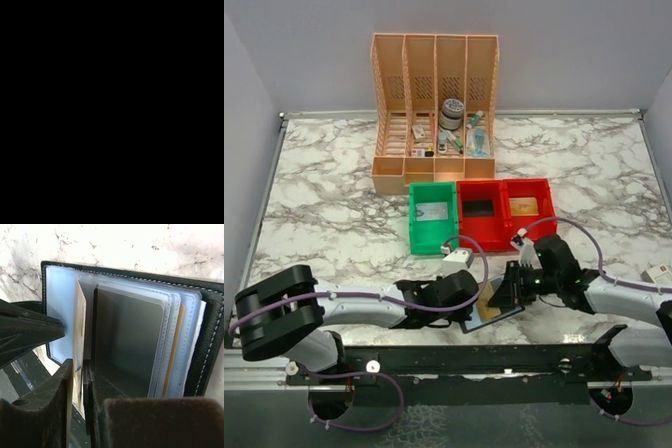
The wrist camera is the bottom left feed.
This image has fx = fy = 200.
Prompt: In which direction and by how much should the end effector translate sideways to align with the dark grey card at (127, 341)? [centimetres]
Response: 3.1 cm to the right

